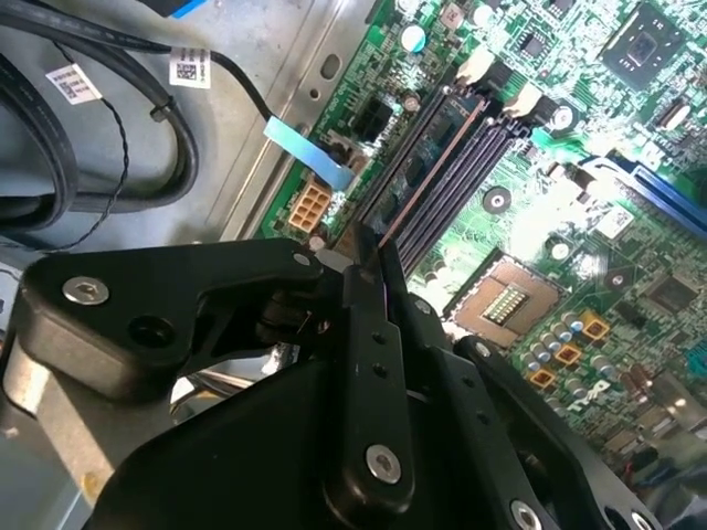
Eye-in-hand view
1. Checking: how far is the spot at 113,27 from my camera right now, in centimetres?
Roughly 15.5 cm.
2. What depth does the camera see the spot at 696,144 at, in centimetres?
Close to 17.2 cm.
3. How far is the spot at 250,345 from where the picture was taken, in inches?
About 4.1 in from the camera.
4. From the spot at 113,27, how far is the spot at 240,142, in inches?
About 2.3 in, straight-line.
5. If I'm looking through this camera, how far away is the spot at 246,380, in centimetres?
The camera is 23.9 cm from the spot at 246,380.
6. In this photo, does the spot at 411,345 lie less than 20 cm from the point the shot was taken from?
Yes
